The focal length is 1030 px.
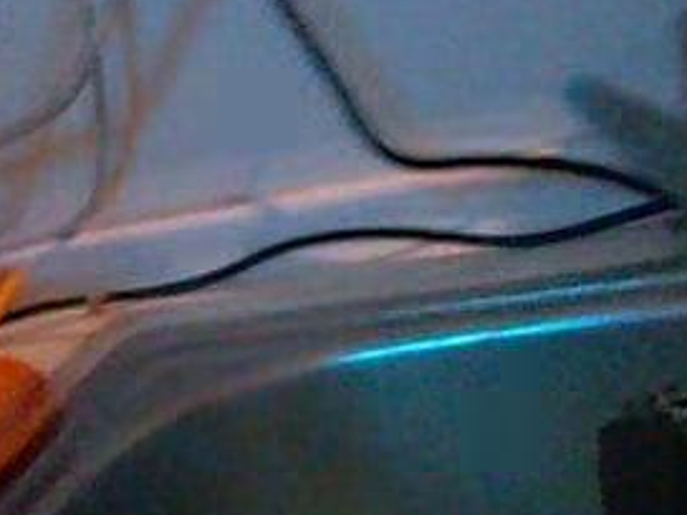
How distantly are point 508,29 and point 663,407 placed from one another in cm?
36.3

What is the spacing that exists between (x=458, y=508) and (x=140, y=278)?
0.660 ft

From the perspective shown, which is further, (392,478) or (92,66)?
(92,66)

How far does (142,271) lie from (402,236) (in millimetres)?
134

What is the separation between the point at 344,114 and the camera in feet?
1.53

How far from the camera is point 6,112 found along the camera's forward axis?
1.610 feet

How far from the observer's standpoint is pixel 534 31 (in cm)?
43.9

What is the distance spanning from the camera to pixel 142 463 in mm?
374

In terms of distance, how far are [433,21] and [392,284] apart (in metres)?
0.11

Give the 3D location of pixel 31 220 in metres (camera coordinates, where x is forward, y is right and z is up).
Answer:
(0.517, -0.164, 0.020)

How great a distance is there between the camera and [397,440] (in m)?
0.40

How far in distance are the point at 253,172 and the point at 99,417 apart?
15.0cm

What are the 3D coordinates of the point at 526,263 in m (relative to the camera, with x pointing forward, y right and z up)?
(0.433, 0.073, -0.003)

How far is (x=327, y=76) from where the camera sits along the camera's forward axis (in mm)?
461

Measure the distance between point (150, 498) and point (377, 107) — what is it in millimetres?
202

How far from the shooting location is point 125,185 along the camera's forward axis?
50.2cm

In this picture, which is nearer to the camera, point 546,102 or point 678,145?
point 678,145

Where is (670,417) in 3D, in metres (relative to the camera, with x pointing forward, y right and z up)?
(0.093, 0.029, -0.014)

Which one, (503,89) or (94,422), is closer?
(94,422)

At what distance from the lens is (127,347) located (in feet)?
1.47

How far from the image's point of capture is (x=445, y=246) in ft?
1.51
